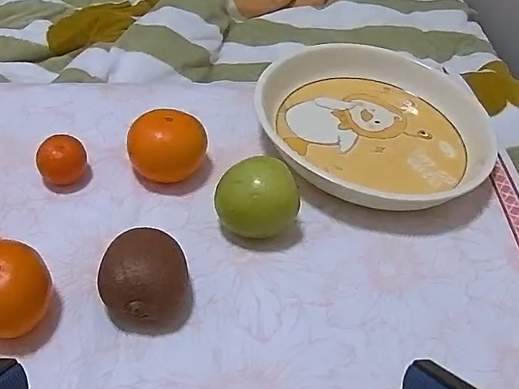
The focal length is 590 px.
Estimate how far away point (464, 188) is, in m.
0.392
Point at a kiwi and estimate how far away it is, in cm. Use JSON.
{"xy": [143, 276], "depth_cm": 32.9}
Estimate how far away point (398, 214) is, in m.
0.418
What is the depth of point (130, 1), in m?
0.976
